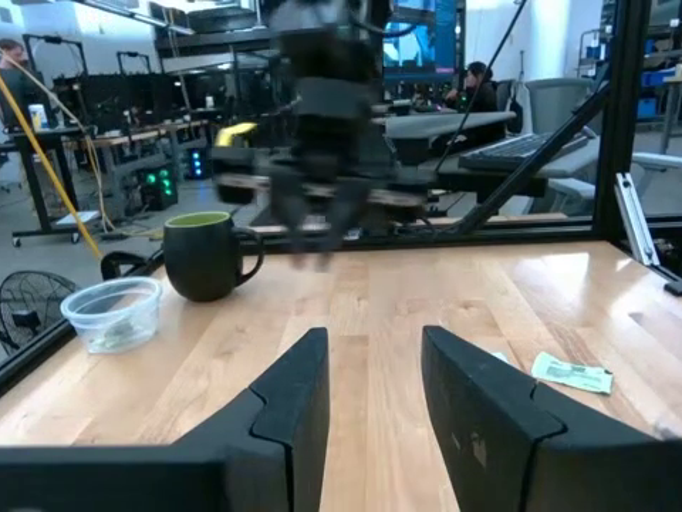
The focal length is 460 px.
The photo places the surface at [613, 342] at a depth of 0.45 m.
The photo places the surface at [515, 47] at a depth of 3.93 m.
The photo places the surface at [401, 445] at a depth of 0.34 m.
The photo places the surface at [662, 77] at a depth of 3.03 m.
